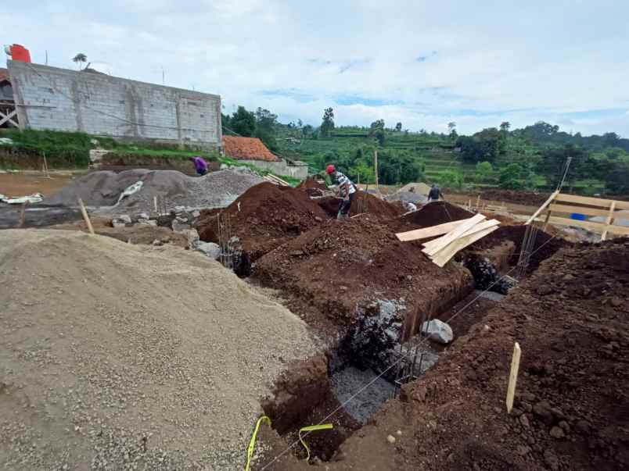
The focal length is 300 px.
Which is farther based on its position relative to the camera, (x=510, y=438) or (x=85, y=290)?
(x=85, y=290)

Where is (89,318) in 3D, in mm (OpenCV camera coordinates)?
(-1909, 704, 2514)

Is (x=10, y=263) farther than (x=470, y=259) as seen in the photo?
No

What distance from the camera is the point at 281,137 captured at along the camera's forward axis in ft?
185

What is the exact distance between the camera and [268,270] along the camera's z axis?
16.5ft

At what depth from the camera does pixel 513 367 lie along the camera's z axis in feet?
6.92

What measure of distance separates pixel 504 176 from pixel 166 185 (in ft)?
98.8

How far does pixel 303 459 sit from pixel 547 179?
36.6 metres

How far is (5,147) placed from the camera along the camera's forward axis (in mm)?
13430

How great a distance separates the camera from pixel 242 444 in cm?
220

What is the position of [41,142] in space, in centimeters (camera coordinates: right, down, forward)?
(-1334, -455, 1448)

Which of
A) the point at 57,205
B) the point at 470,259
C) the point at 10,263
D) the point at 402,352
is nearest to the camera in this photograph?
the point at 10,263

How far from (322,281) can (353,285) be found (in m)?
0.47

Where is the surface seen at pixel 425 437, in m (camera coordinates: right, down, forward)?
(0.84, 1.54, 2.25)

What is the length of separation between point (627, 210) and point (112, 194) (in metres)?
14.8

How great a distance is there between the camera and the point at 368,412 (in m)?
3.33

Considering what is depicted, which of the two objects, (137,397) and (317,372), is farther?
(317,372)

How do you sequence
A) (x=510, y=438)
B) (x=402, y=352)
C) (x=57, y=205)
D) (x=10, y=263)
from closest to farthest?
1. (x=510, y=438)
2. (x=10, y=263)
3. (x=402, y=352)
4. (x=57, y=205)

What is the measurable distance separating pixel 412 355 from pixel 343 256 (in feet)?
5.95

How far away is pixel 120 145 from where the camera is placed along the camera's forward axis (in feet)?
55.2

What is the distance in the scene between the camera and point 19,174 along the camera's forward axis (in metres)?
13.4

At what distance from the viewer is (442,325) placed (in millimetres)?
4422

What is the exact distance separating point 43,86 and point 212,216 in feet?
44.0
